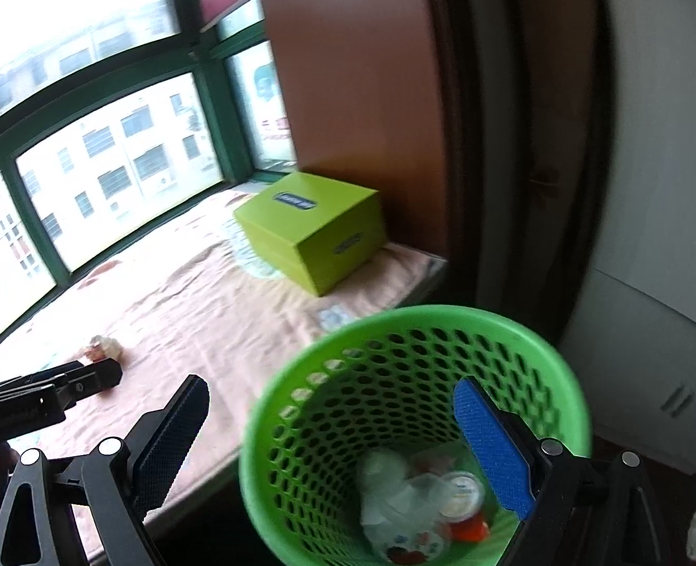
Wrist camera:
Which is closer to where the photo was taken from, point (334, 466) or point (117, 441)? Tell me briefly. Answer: Point (117, 441).
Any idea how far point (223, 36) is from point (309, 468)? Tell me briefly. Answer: The distance is about 100.7cm.
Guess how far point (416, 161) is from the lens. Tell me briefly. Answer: About 38.1cm from the camera.
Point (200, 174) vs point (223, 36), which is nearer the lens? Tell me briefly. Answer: Point (223, 36), I think.
